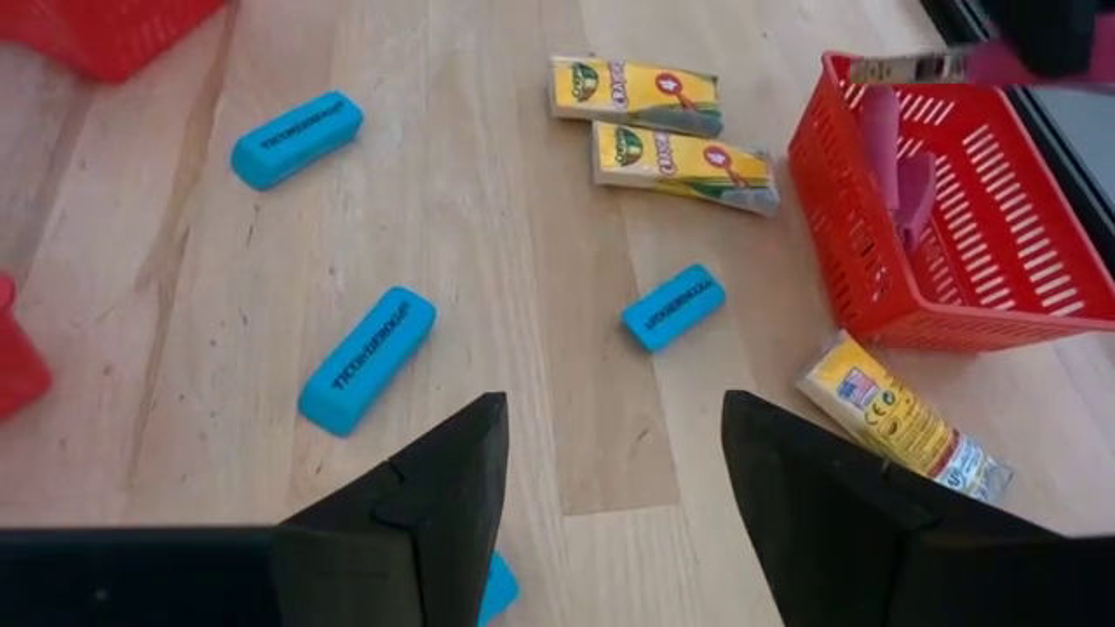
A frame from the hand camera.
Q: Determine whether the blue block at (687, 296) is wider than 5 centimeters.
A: No.
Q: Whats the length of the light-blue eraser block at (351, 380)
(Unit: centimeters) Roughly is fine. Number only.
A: 6
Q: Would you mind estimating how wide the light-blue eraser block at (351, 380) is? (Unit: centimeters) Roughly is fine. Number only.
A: 2
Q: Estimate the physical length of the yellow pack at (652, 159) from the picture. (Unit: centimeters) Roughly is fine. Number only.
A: 9
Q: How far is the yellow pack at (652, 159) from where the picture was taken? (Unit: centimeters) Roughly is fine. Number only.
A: 27
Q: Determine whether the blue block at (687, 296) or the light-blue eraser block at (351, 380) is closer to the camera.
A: light-blue eraser block
